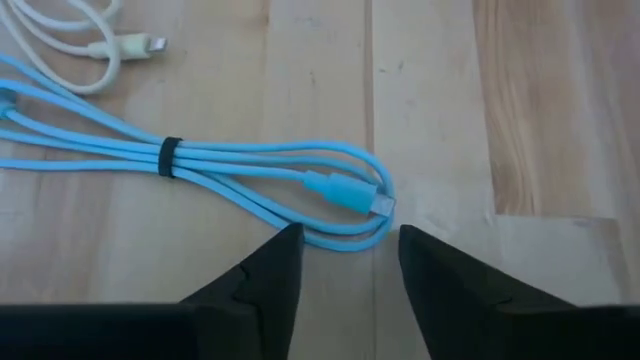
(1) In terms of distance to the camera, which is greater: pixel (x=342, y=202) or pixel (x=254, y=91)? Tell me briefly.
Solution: It would be pixel (x=254, y=91).
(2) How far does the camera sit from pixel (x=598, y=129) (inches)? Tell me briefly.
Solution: It's roughly 4.9 inches from the lens.
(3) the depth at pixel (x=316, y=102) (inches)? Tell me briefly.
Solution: Maybe 5.0 inches.
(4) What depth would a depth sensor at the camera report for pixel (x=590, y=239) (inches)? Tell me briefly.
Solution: Depth: 4.5 inches.
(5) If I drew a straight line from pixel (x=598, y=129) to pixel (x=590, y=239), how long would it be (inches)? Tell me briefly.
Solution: It comes to 1.7 inches.
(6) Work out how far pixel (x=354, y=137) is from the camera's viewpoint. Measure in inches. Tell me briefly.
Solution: The camera is 4.9 inches from pixel (x=354, y=137).
